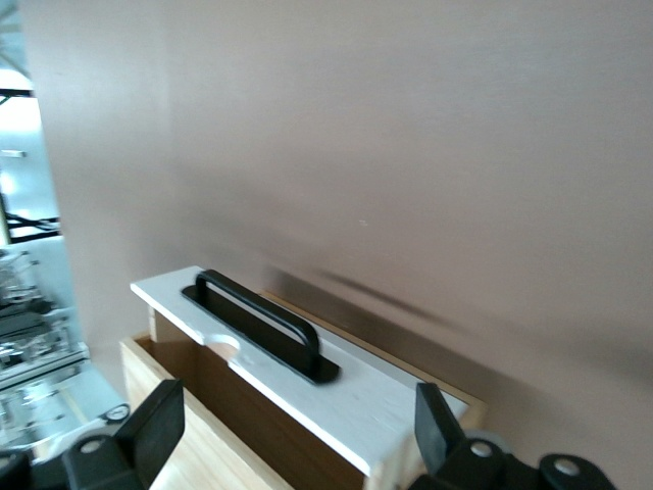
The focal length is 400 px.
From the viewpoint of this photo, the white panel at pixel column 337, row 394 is 287 mm away.
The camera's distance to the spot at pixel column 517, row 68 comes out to 297 mm.
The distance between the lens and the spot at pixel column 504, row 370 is 361 mm.
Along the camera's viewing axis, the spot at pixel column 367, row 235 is 433 mm out.
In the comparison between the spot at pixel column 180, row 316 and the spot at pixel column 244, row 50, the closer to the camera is the spot at pixel column 180, row 316.
